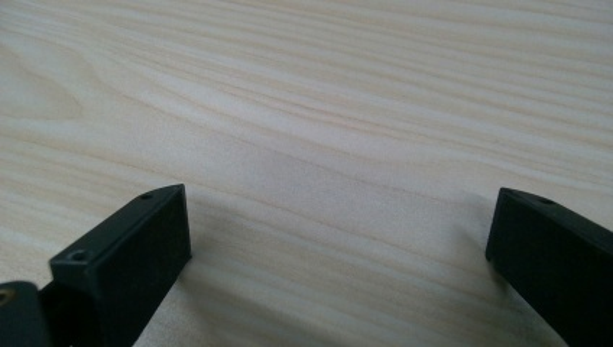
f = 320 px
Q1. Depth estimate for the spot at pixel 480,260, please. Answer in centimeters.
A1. 10.3 cm or so.

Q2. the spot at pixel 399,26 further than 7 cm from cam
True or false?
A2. True.

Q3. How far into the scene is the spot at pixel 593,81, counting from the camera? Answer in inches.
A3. The depth is 5.1 in.

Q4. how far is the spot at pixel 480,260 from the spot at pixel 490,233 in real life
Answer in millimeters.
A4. Around 20 mm, point to point.

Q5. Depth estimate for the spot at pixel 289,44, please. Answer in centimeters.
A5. The depth is 14.4 cm.

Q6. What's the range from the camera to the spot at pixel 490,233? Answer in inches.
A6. Around 3.4 in.

